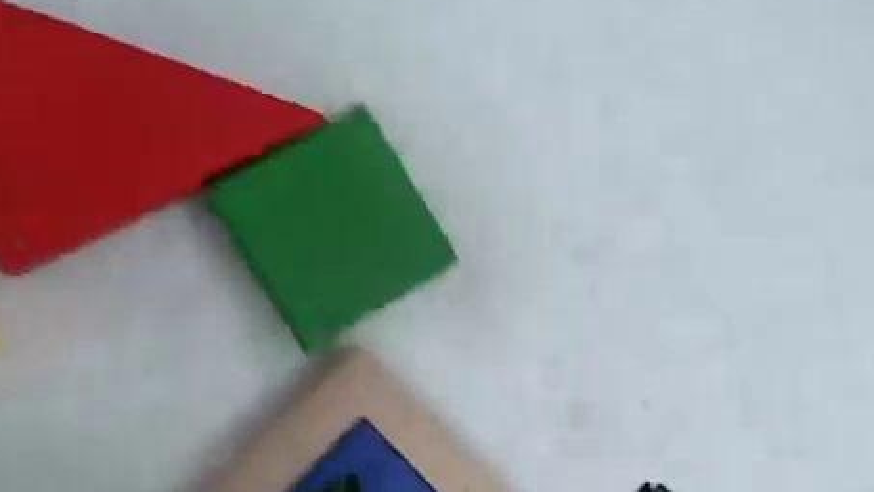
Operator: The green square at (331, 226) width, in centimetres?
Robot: 4 centimetres
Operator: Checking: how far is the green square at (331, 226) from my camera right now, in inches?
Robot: 7 inches
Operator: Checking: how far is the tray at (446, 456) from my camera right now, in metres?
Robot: 0.17 metres
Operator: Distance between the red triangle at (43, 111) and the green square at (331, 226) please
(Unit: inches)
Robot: 2 inches
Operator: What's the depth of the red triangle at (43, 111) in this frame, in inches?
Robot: 6 inches
